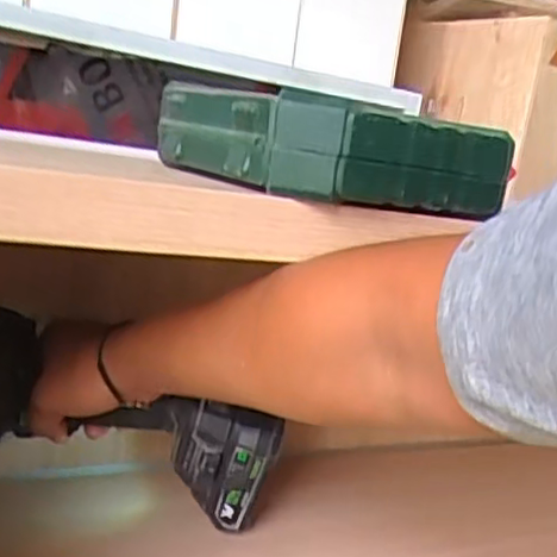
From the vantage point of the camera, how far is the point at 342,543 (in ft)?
1.861

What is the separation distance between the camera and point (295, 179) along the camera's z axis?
34.6 cm

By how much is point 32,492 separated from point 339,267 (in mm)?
408

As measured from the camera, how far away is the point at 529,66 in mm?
914

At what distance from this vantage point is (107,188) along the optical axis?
0.320 meters

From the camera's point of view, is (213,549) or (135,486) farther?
(135,486)

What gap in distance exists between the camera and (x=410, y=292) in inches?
11.42

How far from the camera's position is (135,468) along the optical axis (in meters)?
0.663

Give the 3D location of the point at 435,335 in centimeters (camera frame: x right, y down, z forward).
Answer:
(5.9, 2.1, 27.9)

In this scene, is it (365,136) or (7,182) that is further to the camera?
(365,136)

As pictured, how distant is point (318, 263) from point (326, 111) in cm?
6.5

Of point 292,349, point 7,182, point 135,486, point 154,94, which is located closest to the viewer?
point 7,182

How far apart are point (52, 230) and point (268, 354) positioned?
10.5 cm

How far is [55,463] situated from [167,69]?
0.359 metres

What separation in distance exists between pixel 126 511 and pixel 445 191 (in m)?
0.370

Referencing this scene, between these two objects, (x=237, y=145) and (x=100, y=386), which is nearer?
(x=237, y=145)

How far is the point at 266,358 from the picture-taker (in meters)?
0.351

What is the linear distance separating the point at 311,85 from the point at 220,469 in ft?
1.329

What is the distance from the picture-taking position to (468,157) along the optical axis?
38.2 cm

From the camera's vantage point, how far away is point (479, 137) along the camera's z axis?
386 millimetres

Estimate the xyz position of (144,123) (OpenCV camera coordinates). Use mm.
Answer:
(-128, -148, 781)

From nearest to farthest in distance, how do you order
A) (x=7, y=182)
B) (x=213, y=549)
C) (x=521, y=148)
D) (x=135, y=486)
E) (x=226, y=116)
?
(x=7, y=182) → (x=226, y=116) → (x=213, y=549) → (x=135, y=486) → (x=521, y=148)

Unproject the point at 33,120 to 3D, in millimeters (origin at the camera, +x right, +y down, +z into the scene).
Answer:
(-211, -134, 706)
